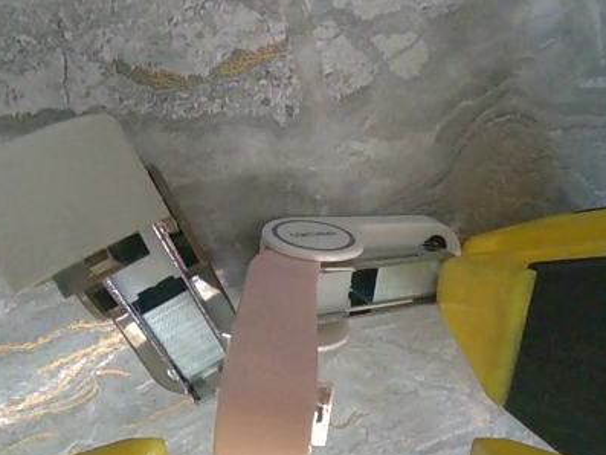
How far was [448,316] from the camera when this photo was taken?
163mm

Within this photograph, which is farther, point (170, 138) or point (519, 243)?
point (519, 243)

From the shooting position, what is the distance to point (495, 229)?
0.193 meters

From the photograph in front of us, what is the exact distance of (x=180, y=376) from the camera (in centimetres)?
14.8

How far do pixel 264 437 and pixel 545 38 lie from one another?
13.7 centimetres

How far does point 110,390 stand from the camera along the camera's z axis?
0.532 ft

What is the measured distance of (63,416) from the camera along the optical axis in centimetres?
15.9

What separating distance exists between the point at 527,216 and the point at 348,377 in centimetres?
7.9

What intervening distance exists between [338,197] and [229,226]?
3.1 cm

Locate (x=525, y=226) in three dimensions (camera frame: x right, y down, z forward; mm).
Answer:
(68, 0, 181)

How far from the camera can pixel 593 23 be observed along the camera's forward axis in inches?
6.97

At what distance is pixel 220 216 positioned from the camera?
0.155 m

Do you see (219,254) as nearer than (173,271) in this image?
No

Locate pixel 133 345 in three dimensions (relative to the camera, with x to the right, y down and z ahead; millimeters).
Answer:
(-41, 29, 146)

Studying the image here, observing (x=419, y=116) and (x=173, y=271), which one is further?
(x=419, y=116)

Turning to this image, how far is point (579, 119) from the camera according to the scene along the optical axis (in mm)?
189

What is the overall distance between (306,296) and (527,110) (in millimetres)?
96

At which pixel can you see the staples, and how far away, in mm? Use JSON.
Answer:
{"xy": [179, 329], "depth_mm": 142}
